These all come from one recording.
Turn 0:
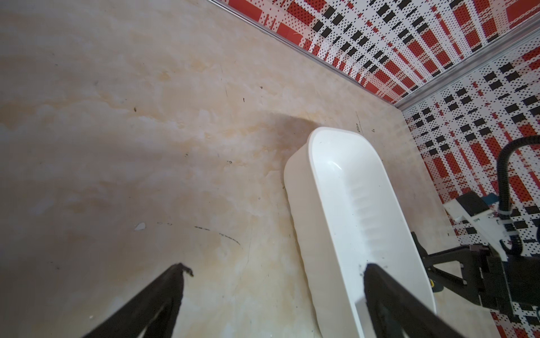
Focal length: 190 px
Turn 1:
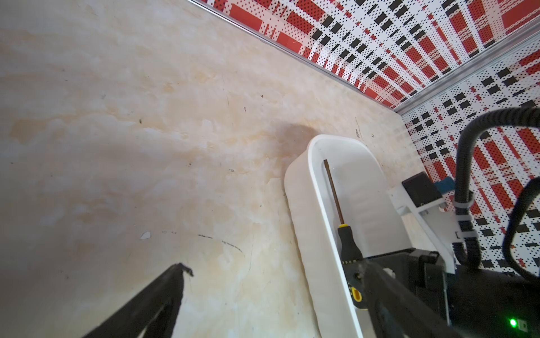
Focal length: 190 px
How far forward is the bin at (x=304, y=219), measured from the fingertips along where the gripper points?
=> Approx. 4.5 in.
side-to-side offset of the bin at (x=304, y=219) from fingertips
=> Right: 1.7 in.
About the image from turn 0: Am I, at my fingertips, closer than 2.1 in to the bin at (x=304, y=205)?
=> No.
